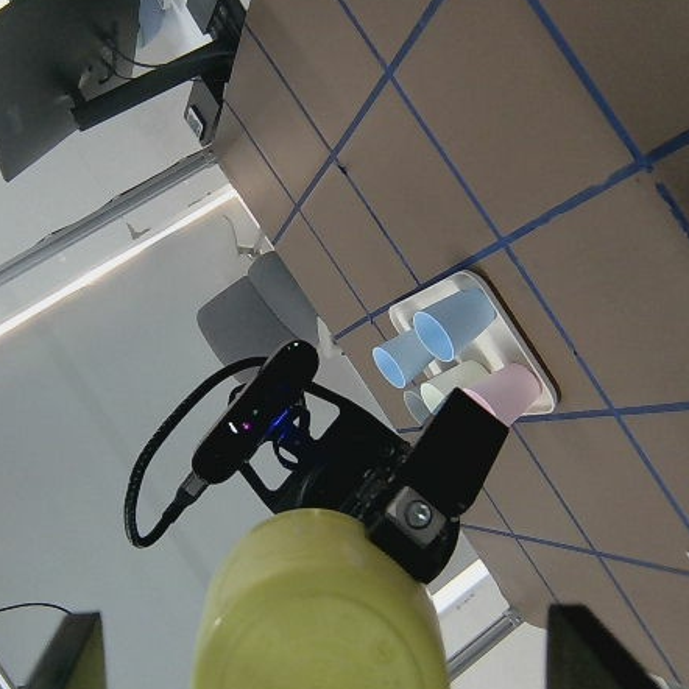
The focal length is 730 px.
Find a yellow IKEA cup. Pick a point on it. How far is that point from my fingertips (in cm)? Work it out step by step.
Where the fingertips would meet: pixel (321, 624), depth ~ 16.0 cm
Yellow IKEA cup: pixel (318, 644), depth ~ 23.1 cm
Ahead = object depth - fingertip depth = 23.1 - 16.0 = 7.1 cm
Right of the fingertips ~ 0.4 cm
Down from the fingertips ~ 3.2 cm
Distance = sqrt(ahead**2 + right**2 + down**2) = sqrt(7.1**2 + 0.4**2 + 3.2**2) = 7.8 cm
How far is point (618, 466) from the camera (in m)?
0.907
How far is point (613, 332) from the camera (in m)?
0.770
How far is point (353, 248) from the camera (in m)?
1.206
